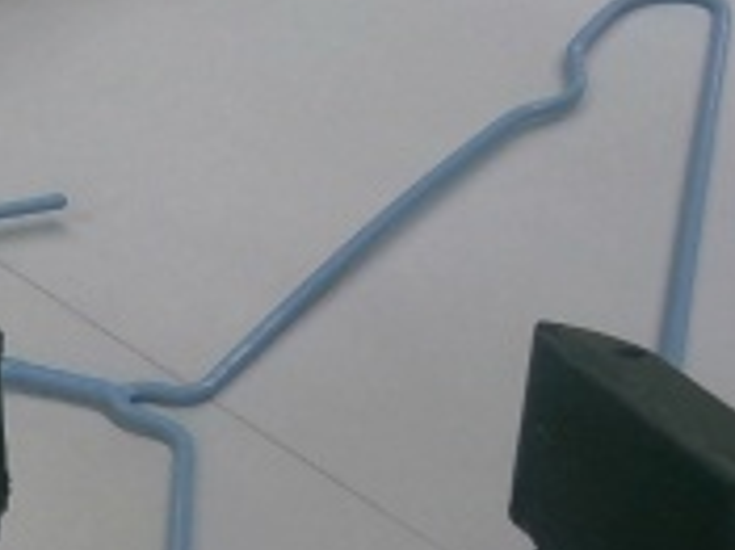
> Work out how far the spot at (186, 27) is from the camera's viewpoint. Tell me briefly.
0.311m from the camera.
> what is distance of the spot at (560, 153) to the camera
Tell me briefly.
Somewhere near 0.268m.
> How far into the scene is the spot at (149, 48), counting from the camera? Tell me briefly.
It's about 0.302m away.
